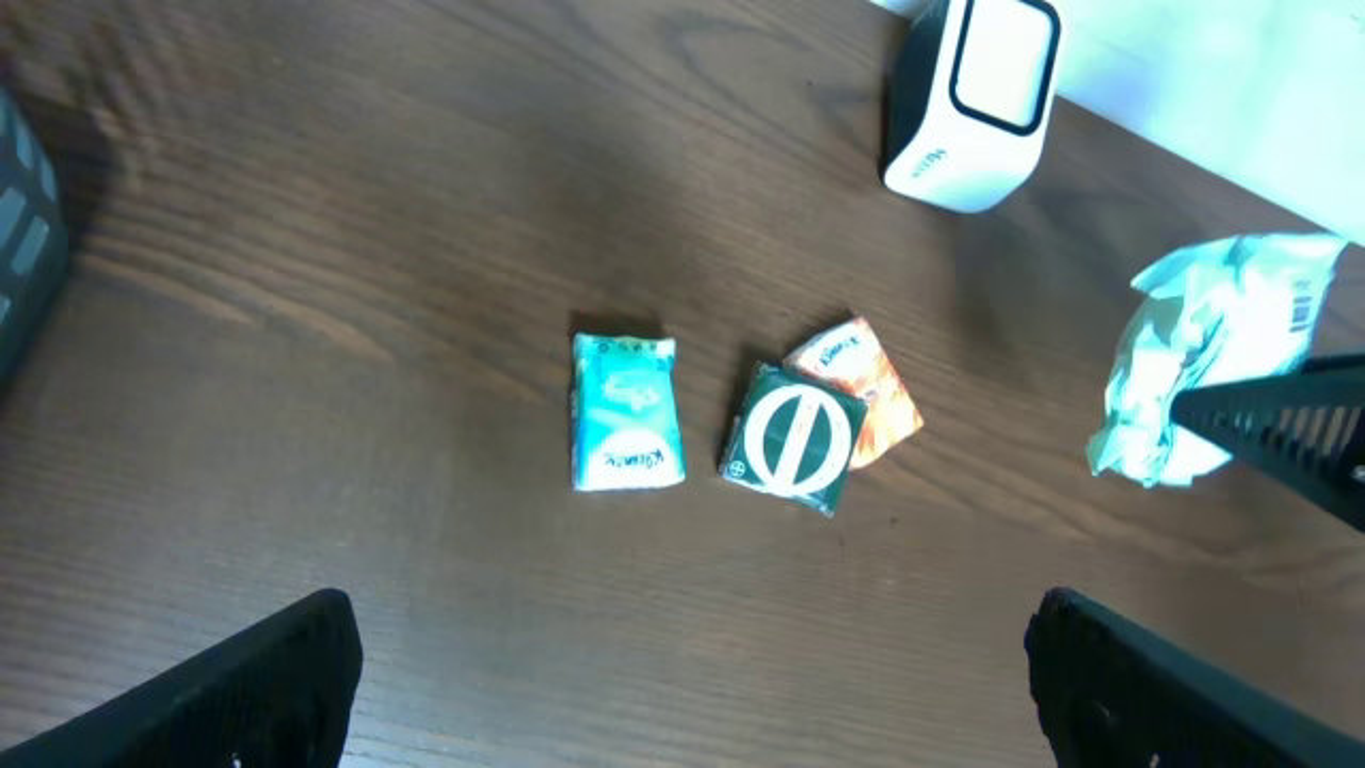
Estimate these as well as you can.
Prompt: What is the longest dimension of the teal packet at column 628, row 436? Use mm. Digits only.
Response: 72

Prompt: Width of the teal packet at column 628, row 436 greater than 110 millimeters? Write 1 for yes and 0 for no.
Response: 0

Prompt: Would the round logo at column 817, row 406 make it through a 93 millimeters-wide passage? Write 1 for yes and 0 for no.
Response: 1

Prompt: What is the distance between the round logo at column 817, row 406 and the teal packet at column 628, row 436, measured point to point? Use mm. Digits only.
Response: 101

